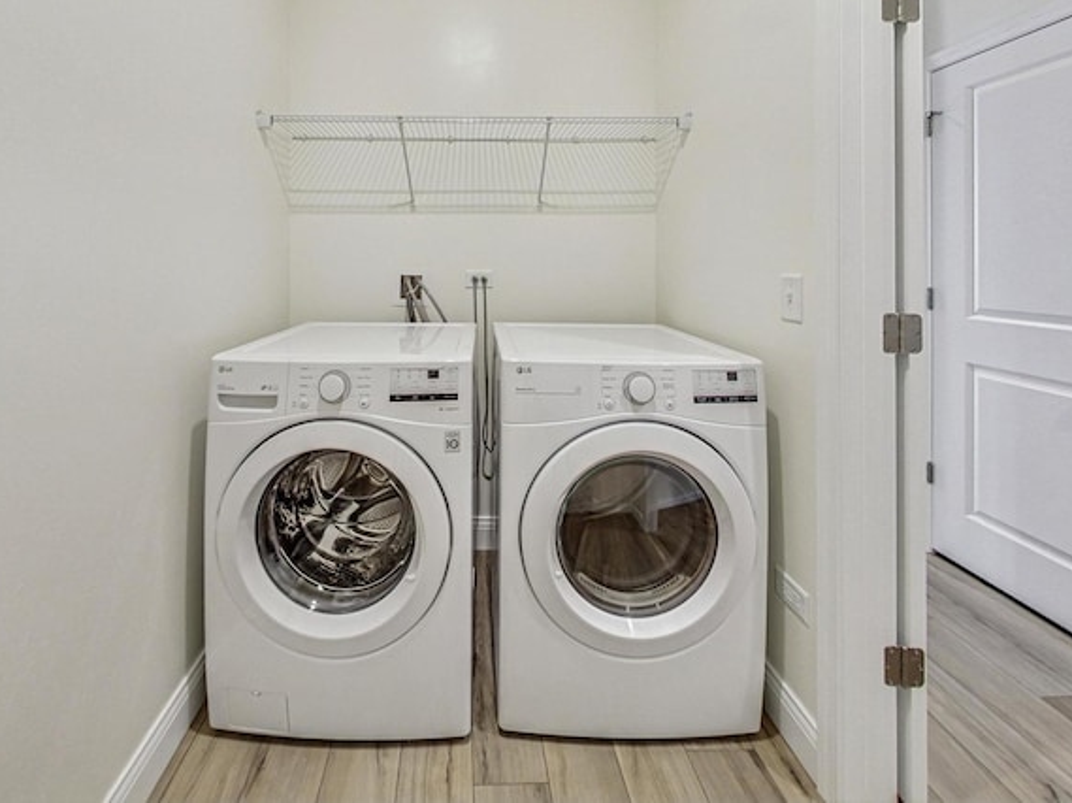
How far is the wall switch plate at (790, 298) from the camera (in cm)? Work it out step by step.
Opposite edges: (791, 273), (792, 323)
True size ≈ 11.3 cm
Size in the image = √((792 - 791)² + (323 - 273)²) = 50 px
Focal length ≈ 710 px
Distance from the camera = focal length × true size / size in the image = 710 × 11.3 / 50 = 160.5 cm
